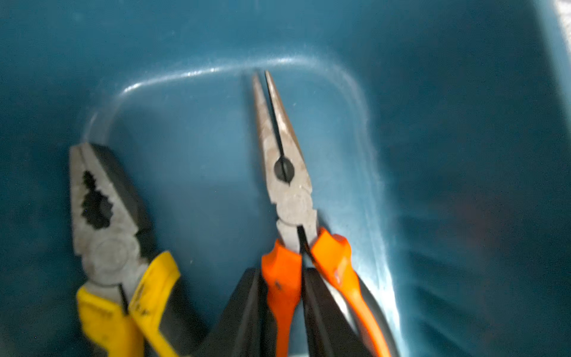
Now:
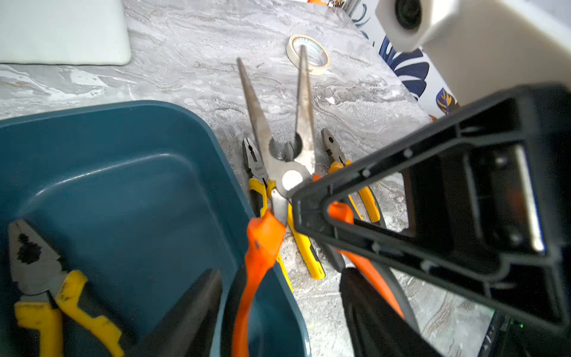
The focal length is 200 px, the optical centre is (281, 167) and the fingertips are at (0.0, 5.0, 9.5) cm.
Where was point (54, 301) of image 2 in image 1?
[128, 307]
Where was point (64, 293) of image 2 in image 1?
[141, 302]
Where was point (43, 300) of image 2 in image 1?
[114, 299]
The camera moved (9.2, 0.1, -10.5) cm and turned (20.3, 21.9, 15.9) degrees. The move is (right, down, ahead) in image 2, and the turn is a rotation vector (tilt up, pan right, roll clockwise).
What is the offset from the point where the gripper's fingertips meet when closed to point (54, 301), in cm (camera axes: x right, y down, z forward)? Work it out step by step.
In image 1: (128, 307)
Lens distortion: small
With the camera's turn undone = (128, 307) rotated by (-20.3, -21.9, -15.9) degrees = (-147, 819)
Disparity in y = 819 - 301 = 518 px
Pixels from centre = 819 - 167 = 652 px
Depth = (focal length · move down - pixels from centre · move ahead) / disparity = (200 · 0.1 - 652 · (-10.5)) / 518 = (20 - (-6846)) / 518 = 6866 / 518 = 13.3 cm
Right of the camera ≈ -15.1 cm
Down from the camera ≈ 8.4 cm
Offset = (right, down, depth) - fingertips = (-15.1, 8.4, 13.3) - (0.0, 5.0, 9.5) = (-15.1, 3.4, 3.8) cm
Between the fingers? no
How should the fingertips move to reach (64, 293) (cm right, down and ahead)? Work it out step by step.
In image 1: (141, 302)
Lens distortion: small
With the camera's turn undone = (141, 302) rotated by (-20.3, -21.9, -15.9) degrees = (-85, 745)
Disparity in y = 745 - 293 = 452 px
Pixels from centre = 745 - 167 = 578 px
Depth = (focal length · move down - pixels from centre · move ahead) / disparity = (200 · 0.1 - 578 · (-10.5)) / 452 = (20 - (-6069)) / 452 = 6089 / 452 = 13.5 cm
Right of the camera ≈ -14.7 cm
Down from the camera ≈ 8.0 cm
Offset = (right, down, depth) - fingertips = (-14.7, 8.0, 13.5) - (0.0, 5.0, 9.5) = (-14.7, 3.0, 4.0) cm
Between the fingers? no
